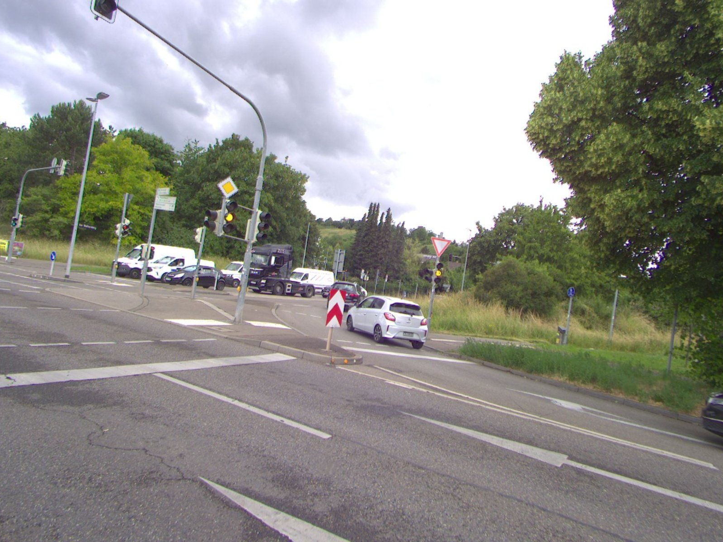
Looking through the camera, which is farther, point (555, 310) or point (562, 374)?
point (555, 310)

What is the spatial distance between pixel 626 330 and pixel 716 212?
20.5 metres

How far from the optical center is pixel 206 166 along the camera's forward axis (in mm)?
58381

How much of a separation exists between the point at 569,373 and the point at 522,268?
17704 mm

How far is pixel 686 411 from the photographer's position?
8917 mm

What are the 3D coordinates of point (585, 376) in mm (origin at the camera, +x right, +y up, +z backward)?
(5455, -2480, -10745)

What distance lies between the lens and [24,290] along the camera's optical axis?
1369 cm

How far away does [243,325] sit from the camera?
1221 centimetres

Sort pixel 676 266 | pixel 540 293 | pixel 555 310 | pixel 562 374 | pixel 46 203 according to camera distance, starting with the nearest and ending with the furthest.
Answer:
pixel 676 266
pixel 562 374
pixel 540 293
pixel 555 310
pixel 46 203

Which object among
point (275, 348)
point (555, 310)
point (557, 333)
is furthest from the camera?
point (555, 310)

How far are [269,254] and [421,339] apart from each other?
21.1m

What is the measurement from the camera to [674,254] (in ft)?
34.0

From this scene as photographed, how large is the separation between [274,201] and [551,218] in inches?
1433

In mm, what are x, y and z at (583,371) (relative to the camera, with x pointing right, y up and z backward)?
(5321, -2320, -10625)

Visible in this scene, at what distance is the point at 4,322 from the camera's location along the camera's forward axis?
797 centimetres

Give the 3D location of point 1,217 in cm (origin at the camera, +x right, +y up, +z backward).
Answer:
(-3562, 513, -4446)

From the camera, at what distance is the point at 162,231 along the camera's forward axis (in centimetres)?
5171

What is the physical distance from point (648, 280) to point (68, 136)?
55.0 metres

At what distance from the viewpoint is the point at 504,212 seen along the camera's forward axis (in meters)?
47.1

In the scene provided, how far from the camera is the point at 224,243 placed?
55.4 m

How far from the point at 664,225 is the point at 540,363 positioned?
14.1 ft

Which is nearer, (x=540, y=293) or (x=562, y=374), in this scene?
(x=562, y=374)

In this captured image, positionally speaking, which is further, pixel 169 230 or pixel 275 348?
pixel 169 230
